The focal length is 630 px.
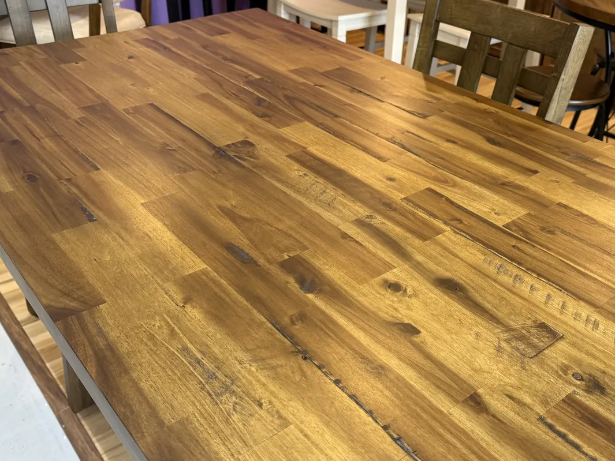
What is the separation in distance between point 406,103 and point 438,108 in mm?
71

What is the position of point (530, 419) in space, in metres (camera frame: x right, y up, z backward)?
(0.23, -0.19, -0.64)

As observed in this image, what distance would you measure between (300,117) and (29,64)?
724 millimetres

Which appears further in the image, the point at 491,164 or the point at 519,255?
the point at 491,164

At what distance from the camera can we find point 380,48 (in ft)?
13.4

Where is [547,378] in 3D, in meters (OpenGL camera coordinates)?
(0.27, -0.16, -0.69)

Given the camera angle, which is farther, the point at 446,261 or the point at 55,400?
the point at 55,400

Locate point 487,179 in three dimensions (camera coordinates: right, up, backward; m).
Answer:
(0.32, 0.09, -1.09)

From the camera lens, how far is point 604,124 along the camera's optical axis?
2.31m

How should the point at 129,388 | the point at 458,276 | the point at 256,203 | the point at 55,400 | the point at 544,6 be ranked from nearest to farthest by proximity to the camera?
the point at 129,388
the point at 458,276
the point at 256,203
the point at 55,400
the point at 544,6

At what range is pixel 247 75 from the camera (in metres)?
1.51

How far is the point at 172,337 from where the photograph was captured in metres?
0.75

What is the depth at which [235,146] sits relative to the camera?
1.18m

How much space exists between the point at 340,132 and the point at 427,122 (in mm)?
196

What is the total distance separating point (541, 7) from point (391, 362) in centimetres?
337

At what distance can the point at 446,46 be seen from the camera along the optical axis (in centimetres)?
161

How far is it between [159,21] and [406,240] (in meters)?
3.74

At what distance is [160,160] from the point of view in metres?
1.13

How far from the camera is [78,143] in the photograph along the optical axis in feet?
3.88

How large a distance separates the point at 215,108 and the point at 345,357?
0.78m

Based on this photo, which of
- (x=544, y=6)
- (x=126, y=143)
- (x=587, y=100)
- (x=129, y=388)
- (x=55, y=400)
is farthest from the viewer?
(x=544, y=6)

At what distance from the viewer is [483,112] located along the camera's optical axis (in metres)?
1.35

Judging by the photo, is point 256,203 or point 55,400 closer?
point 256,203
